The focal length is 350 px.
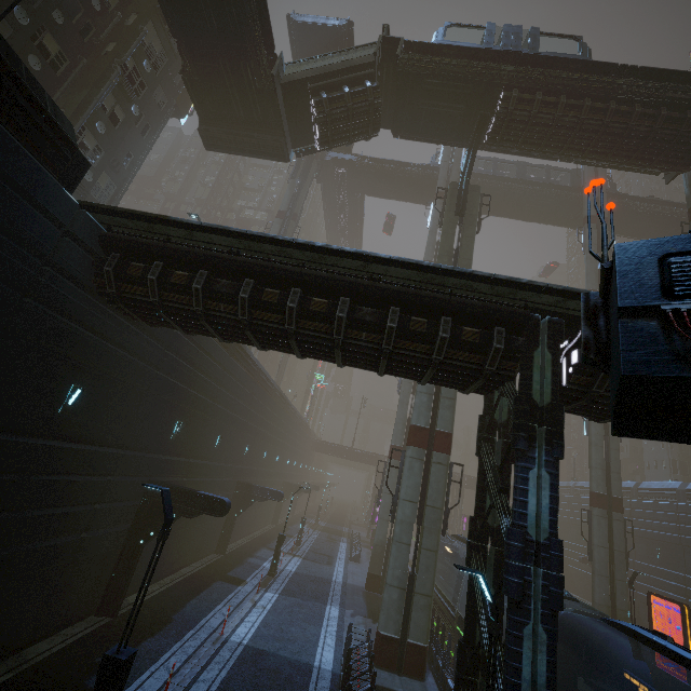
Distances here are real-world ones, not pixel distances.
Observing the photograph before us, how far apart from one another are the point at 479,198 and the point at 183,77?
19.8 m

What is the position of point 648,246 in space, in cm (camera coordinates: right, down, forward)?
(257, -84, 293)

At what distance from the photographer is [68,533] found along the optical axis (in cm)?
1112

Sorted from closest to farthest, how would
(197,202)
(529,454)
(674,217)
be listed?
1. (529,454)
2. (674,217)
3. (197,202)

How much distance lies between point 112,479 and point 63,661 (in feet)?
16.7

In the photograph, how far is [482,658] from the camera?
8938 millimetres

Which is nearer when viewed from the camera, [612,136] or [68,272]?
[68,272]

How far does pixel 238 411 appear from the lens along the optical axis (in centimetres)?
2336

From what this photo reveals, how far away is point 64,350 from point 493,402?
42.0 ft

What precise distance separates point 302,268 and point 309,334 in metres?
1.80

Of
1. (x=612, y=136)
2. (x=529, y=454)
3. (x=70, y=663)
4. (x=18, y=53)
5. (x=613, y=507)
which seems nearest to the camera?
(x=529, y=454)

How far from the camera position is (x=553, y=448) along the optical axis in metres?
8.06

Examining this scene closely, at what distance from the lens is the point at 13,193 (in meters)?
7.60

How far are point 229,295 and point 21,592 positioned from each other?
1061 centimetres

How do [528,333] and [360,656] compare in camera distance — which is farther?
[360,656]

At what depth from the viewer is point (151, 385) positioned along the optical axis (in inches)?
543

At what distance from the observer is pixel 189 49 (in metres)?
18.8

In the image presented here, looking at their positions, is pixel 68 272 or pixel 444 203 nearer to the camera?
pixel 68 272

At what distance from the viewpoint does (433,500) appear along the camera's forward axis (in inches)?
653

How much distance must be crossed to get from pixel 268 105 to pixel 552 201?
34197mm

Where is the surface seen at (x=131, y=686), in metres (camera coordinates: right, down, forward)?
(-6.21, 9.87, 10.01)

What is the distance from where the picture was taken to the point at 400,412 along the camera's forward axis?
28.6m

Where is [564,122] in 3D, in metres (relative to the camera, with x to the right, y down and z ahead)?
(12.38, -12.62, 19.56)
